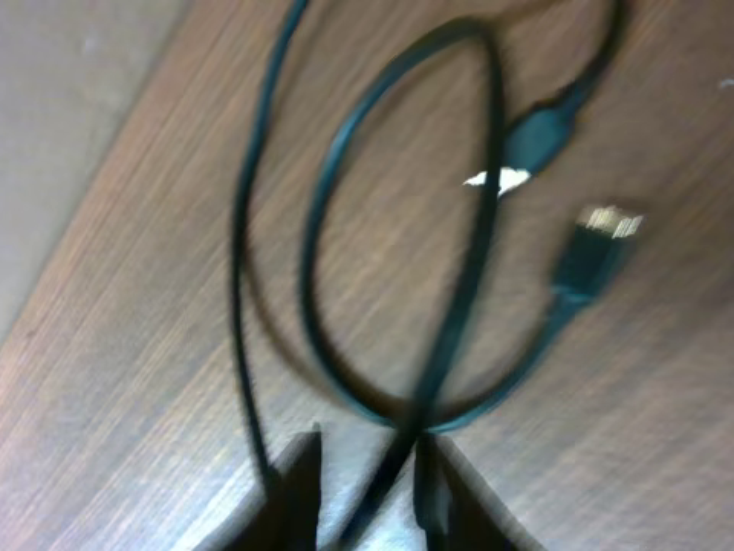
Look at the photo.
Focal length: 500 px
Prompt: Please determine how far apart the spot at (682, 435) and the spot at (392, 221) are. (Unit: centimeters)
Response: 10.6 centimeters

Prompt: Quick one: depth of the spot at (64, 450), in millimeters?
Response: 255 millimeters

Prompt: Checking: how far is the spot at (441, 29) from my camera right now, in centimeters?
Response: 17.2 centimeters

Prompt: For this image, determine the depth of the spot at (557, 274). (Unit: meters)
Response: 0.145 meters

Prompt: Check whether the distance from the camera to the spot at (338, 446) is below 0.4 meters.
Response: Yep

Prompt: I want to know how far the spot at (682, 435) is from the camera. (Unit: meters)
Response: 0.126 meters

